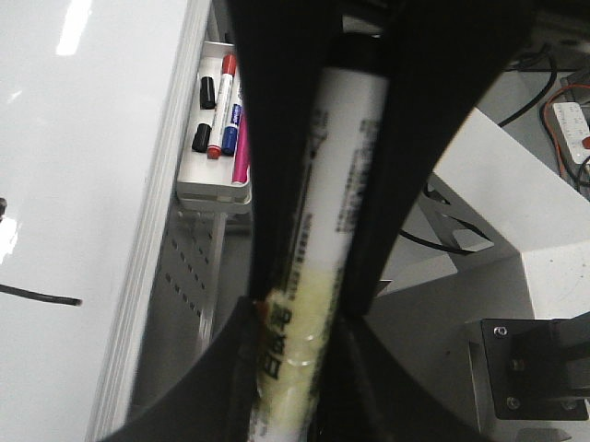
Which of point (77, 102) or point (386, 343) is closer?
point (77, 102)

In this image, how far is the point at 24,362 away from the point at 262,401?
0.18 m

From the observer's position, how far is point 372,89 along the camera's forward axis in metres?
0.09

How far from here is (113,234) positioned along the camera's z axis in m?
0.28

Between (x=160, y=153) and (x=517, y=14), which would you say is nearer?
(x=517, y=14)

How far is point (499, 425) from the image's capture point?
35.7 centimetres

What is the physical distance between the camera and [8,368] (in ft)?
0.72

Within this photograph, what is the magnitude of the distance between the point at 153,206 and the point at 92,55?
0.11 metres

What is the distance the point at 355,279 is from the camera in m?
0.10

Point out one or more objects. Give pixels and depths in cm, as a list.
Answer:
- whiteboard (74, 183): 26.9 cm
- white marker (346, 167): 9.2 cm
- small white tray (213, 189): 48.5 cm

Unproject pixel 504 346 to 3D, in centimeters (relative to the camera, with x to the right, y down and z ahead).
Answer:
(16.6, 11.4, 36.4)

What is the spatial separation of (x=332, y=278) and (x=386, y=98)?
39mm

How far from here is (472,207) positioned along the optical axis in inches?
19.33

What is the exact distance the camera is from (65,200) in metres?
0.26

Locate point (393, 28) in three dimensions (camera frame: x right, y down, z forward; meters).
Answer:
(0.018, -0.033, 0.086)

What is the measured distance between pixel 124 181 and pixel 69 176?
0.03 m

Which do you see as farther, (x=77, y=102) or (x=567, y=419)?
(x=567, y=419)

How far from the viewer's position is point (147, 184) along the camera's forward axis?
0.982 feet
